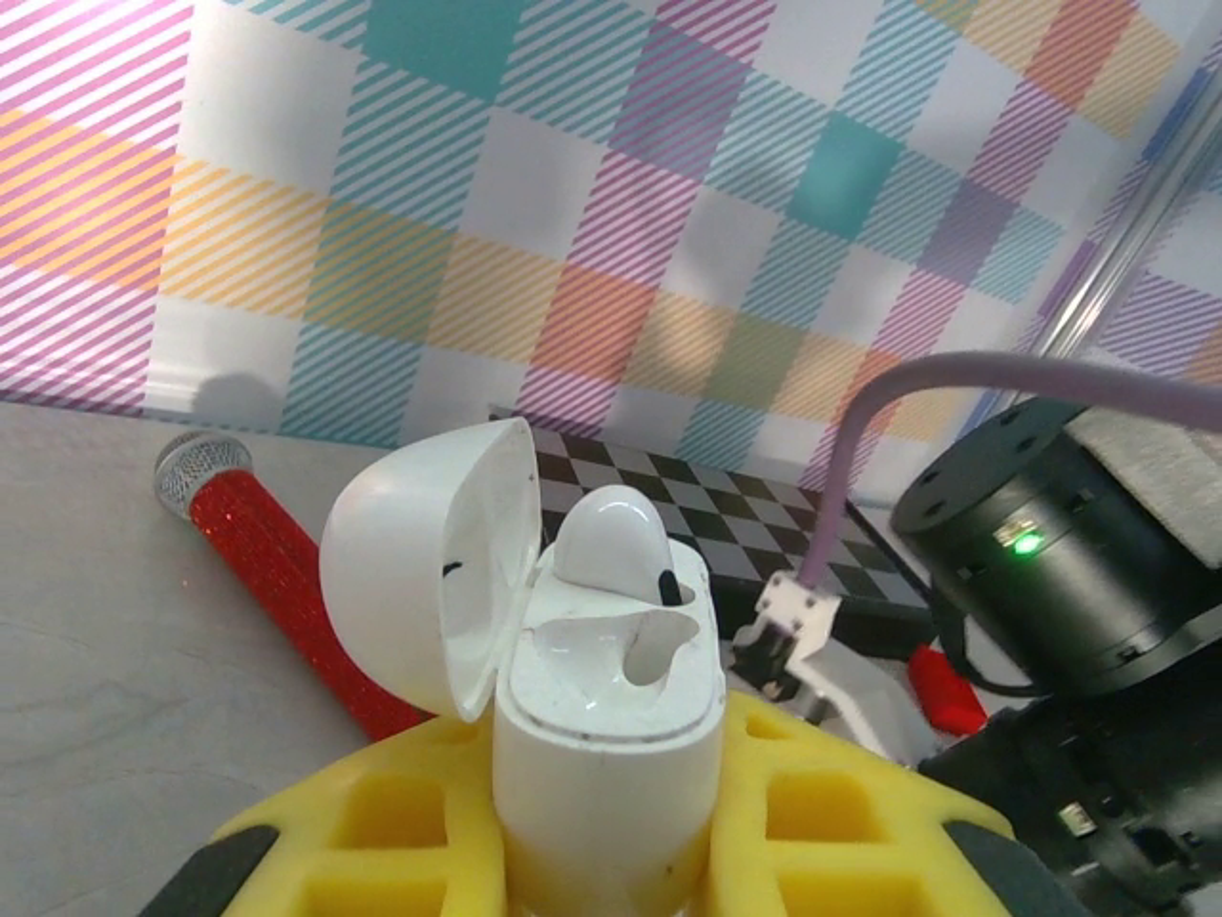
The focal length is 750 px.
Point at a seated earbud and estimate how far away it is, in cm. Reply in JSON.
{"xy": [615, 545], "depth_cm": 8.0}
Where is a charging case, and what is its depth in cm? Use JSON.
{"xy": [611, 726], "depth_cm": 5.7}
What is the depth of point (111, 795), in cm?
27.7
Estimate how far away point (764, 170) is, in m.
0.60
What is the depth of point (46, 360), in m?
0.47
